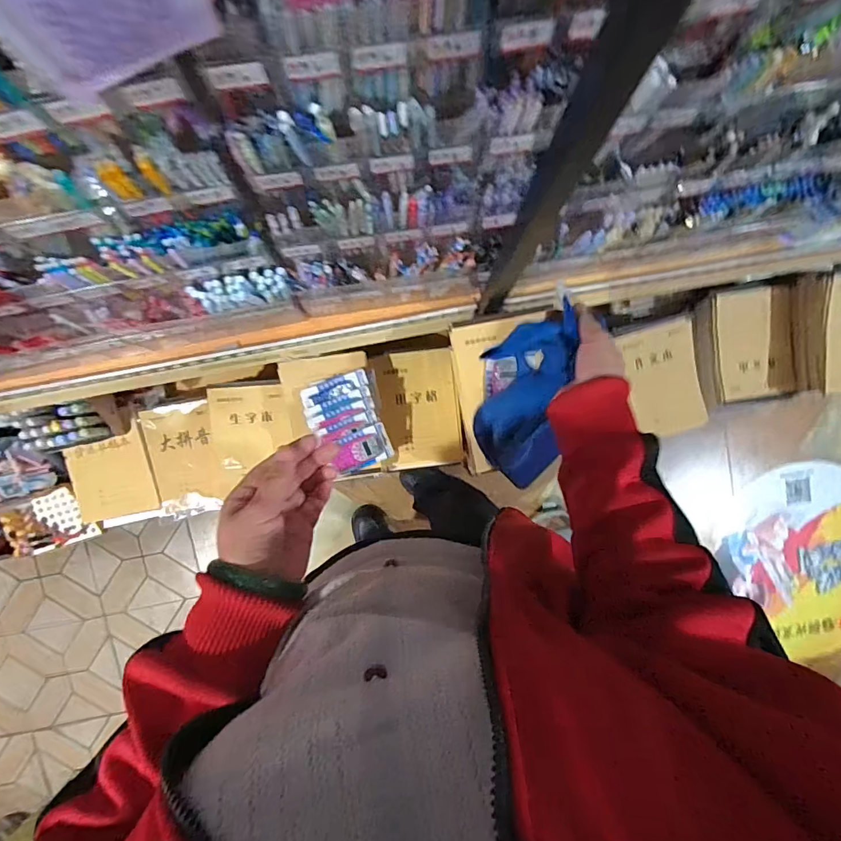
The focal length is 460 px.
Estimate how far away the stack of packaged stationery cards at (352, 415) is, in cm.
92.5
